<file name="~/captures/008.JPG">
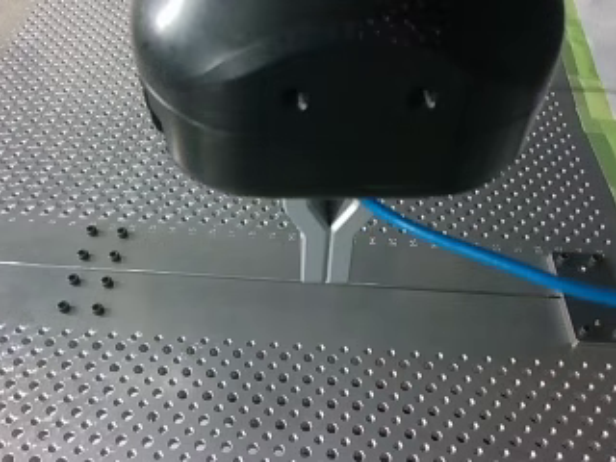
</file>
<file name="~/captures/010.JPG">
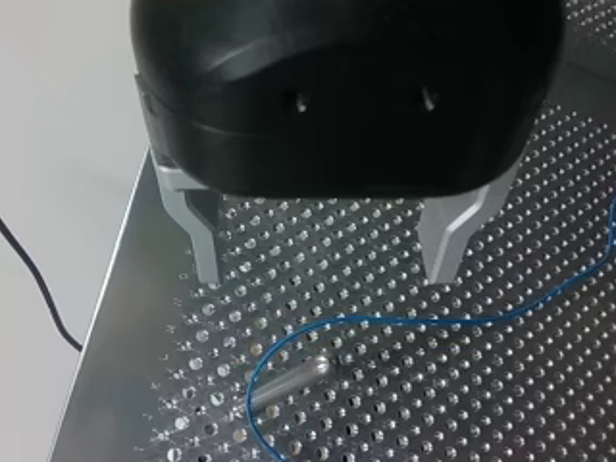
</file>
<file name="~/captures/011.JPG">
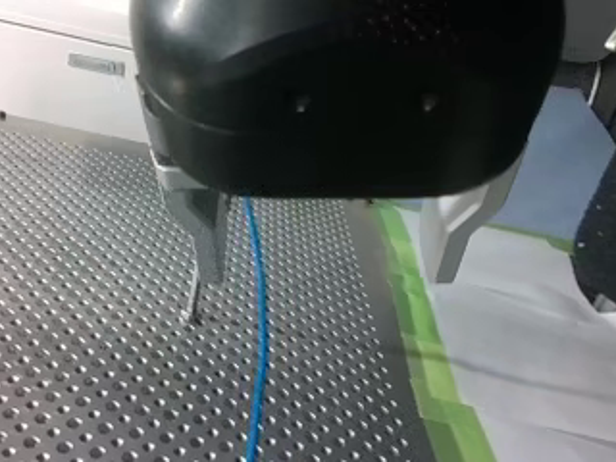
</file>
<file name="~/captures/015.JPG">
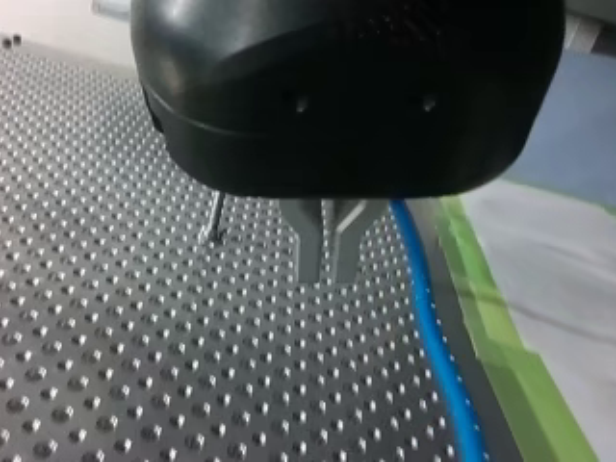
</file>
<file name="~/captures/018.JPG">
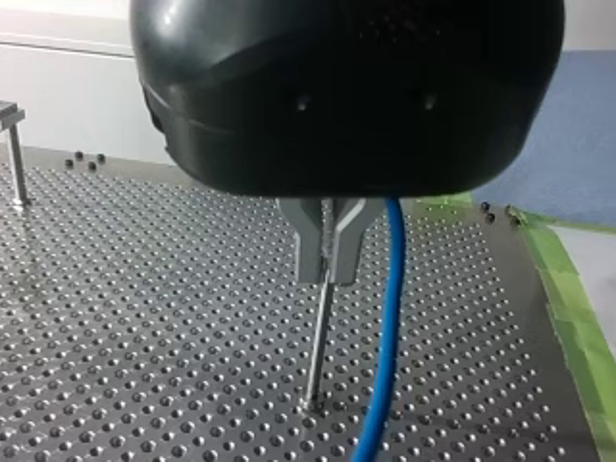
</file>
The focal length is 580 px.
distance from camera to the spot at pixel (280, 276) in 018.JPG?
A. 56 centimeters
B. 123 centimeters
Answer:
A
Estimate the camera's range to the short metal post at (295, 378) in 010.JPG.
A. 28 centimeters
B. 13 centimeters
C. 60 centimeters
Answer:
A
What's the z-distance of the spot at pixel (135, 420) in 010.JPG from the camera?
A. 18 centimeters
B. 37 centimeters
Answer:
B
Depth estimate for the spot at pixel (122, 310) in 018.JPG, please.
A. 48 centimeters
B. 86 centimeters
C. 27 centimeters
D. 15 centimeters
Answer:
A
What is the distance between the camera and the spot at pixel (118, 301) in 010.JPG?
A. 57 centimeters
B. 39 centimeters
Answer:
B
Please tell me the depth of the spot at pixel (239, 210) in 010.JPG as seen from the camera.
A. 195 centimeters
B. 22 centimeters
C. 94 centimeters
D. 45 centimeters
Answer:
D
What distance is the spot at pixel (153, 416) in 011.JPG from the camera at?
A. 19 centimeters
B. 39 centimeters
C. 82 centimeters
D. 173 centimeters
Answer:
B
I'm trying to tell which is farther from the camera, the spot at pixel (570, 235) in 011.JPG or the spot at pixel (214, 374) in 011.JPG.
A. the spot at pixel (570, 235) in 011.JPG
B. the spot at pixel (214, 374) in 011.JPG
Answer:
A
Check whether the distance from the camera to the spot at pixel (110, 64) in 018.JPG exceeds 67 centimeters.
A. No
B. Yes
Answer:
B
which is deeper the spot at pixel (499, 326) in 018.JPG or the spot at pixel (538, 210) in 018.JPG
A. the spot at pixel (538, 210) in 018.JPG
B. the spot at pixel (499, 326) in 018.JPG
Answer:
A
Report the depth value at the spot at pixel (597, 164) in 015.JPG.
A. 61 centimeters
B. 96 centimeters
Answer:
B
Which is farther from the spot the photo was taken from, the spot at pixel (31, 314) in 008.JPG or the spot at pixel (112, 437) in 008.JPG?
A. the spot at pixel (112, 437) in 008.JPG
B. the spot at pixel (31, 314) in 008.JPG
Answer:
B
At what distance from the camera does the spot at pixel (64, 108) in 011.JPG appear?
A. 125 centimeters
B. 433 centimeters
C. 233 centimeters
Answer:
A
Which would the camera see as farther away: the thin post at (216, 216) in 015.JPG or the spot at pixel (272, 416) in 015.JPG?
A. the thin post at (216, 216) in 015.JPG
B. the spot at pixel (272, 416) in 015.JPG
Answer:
A
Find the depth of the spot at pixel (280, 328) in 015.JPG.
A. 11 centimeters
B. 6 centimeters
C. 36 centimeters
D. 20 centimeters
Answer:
C
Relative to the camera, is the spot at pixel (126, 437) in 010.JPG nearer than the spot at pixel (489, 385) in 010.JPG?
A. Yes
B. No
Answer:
A
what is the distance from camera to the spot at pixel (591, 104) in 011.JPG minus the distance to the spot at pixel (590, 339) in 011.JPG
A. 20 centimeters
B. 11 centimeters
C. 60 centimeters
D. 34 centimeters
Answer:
C
